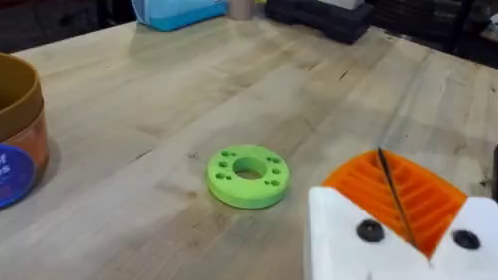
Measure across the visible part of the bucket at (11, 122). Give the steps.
Real span ~ 14.3 cm
Opposite edges: (12, 56), (12, 202)
Span in pixels = 202 - 56 = 146 px
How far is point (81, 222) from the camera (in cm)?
33.0
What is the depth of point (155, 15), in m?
0.69
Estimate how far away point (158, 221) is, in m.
0.35
